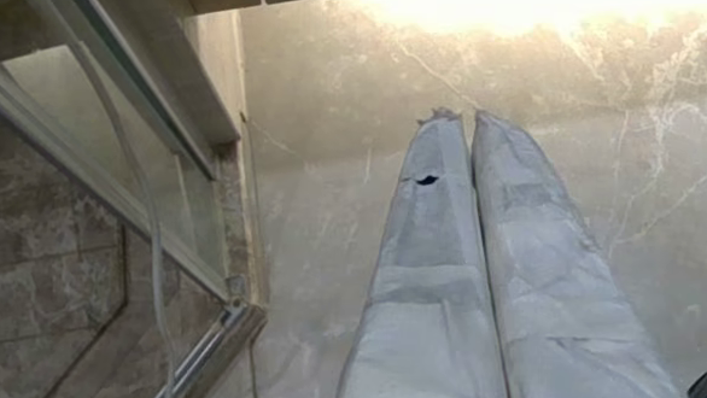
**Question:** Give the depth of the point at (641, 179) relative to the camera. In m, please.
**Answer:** 0.824 meters

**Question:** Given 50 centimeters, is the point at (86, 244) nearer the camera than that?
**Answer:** nope

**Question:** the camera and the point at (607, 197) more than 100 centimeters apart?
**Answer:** nope

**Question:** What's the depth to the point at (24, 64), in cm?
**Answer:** 38.5 centimeters

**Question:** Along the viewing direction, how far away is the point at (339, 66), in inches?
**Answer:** 35.6 inches

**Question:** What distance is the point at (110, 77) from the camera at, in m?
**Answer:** 0.543 meters

